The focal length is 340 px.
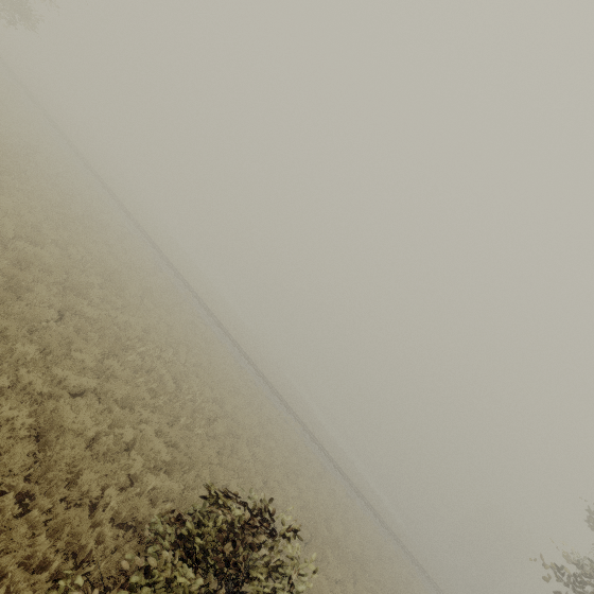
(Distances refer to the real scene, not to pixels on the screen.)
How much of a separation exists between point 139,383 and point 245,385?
1410 cm

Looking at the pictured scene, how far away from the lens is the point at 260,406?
2408cm

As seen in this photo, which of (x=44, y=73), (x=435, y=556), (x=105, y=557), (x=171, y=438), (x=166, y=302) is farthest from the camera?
(x=44, y=73)

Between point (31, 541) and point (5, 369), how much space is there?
339cm

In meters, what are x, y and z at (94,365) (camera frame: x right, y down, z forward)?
(-5.77, 1.96, 9.68)

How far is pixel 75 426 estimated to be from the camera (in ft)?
22.0

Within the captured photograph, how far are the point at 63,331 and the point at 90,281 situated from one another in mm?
4747

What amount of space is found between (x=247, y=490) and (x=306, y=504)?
6514 millimetres

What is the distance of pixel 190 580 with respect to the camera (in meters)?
4.14

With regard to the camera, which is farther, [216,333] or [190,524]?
[216,333]

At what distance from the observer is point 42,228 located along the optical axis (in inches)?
527

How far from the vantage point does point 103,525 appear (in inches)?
243

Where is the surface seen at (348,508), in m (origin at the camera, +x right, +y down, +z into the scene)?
(3.79, 15.71, 24.90)

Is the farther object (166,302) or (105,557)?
(166,302)

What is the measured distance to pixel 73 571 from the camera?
16.2 ft

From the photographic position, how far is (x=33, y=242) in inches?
458

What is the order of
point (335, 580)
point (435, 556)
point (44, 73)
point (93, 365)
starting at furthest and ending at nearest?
point (44, 73) > point (435, 556) > point (335, 580) > point (93, 365)

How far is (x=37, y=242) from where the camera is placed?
11.6 metres

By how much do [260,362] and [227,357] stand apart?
50.7 ft
